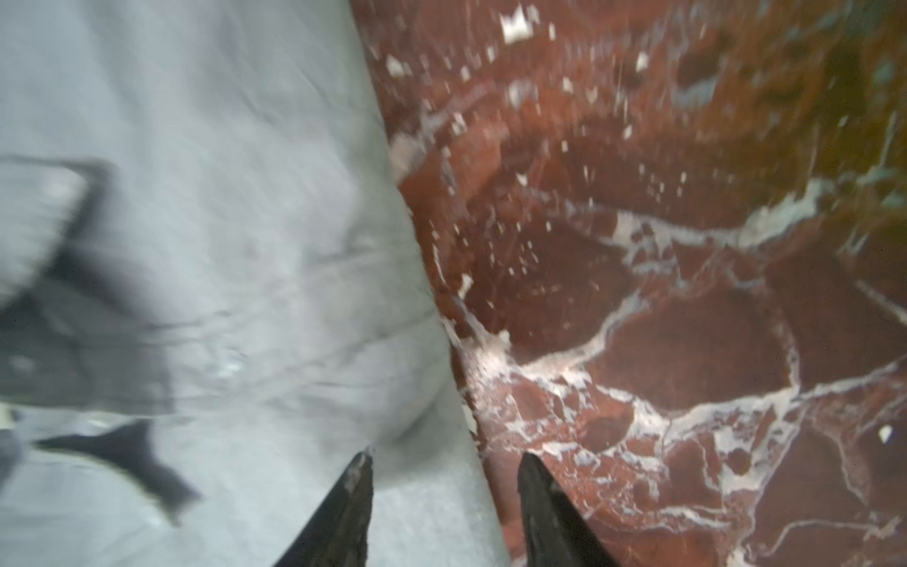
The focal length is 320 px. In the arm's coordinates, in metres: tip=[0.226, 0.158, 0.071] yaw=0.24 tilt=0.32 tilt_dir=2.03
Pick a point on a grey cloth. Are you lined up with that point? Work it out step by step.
Grey cloth: at (228, 308)
Going straight down, the gripper lands at: (447, 377)
Error right in the picture ~ -0.080 m
Error up in the picture ~ 0.038 m
Picture right, in the arm's axes = (cos(yaw), sin(yaw)) = (cos(0.24), sin(0.24)) = (0.971, 0.238)
Picture up, in the arm's axes = (-sin(yaw), cos(yaw)) = (-0.238, 0.971)
Move = error right * picture right + error up * picture up = -0.080 * (0.971, 0.238) + 0.038 * (-0.238, 0.971) = (-0.087, 0.018) m
Target = tip + move = (0.226, 0.158) + (-0.087, 0.018) = (0.139, 0.176) m
Distance to move = sqrt((-0.087)**2 + 0.018**2) = 0.089 m
Lined up (within 0.02 m)? 0.089 >= 0.02, so no
